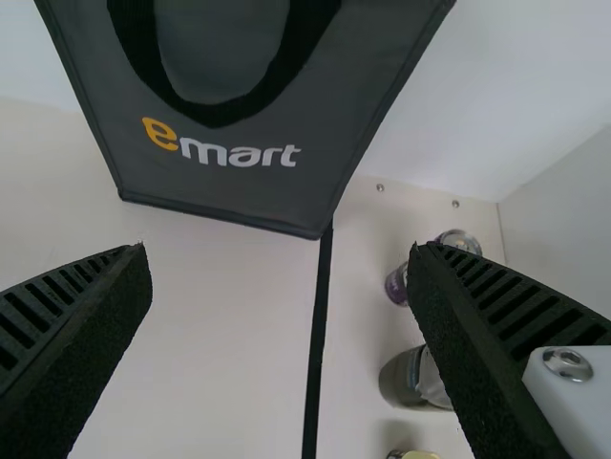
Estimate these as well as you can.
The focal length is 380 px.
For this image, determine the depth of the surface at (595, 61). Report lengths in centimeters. 42 cm, roughly.
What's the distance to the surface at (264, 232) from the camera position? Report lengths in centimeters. I'd estimate 55 cm.
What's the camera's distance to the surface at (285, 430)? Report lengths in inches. It's roughly 18 in from the lens.
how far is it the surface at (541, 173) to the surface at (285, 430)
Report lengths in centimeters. Somewhere around 53 cm.
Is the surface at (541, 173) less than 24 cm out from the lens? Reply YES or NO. NO.
